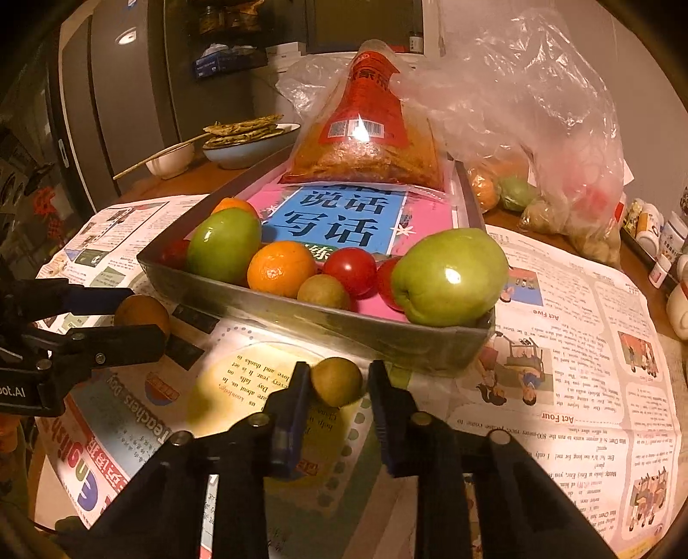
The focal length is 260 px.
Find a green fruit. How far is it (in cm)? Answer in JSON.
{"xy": [223, 245], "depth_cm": 13.3}
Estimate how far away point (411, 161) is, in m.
0.235
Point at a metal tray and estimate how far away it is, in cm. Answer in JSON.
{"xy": [443, 352], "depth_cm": 10.8}
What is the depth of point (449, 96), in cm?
19.9
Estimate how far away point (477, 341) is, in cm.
9.7
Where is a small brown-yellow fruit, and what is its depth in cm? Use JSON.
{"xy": [335, 377], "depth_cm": 10.8}
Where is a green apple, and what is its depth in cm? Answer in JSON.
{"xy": [450, 278], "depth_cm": 8.8}
